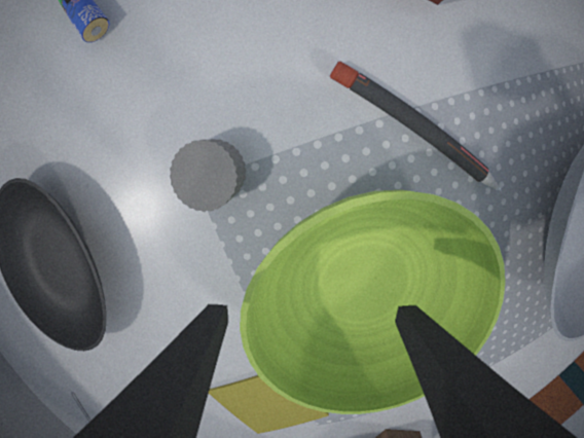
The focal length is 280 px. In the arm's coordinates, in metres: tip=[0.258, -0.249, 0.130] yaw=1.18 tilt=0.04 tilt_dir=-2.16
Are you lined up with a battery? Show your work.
Battery: pixel (80, 7)
Going straight down, the gripper lands at: (311, 260)
Error right in the image ≈ -0.148 m
Error up in the image ≈ 0.157 m
Image right, in the arm's axes = (cos(yaw), sin(yaw)) = (cos(1.18), sin(1.18)) = (0.381, 0.925)
Image up, in the arm's axes = (-sin(yaw), cos(yaw)) = (-0.925, 0.381)
Move = error right × image right + error up × image up = -0.148 × (0.381, 0.925) + 0.157 × (-0.925, 0.381) = (-0.202, -0.077) m
New position = tip + move = (0.258, -0.249) + (-0.202, -0.077) = (0.056, -0.326) m
Length of the move = √((-0.202)² + (-0.077)²) = 0.216 m
Lined up (within 0.02 m)? 0.216 ≥ 0.02, so no
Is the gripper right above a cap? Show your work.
Cap: pixel (207, 174)
Going straight down, the gripper lands at: (311, 260)
Error right in the image ≈ -0.052 m
Error up in the image ≈ 0.049 m
Image right, in the arm's axes = (cos(yaw), sin(yaw)) = (cos(1.18), sin(1.18)) = (0.381, 0.925)
Image up, in the arm's axes = (-sin(yaw), cos(yaw)) = (-0.925, 0.381)
Move = error right × image right + error up × image up = -0.052 × (0.381, 0.925) + 0.049 × (-0.925, 0.381) = (-0.065, -0.029) m
New position = tip + move = (0.258, -0.249) + (-0.065, -0.029) = (0.193, -0.278) m
Length of the move = √((-0.065)² + (-0.029)²) = 0.071 m
Lined up (within 0.02 m)? 0.071 ≥ 0.02, so no
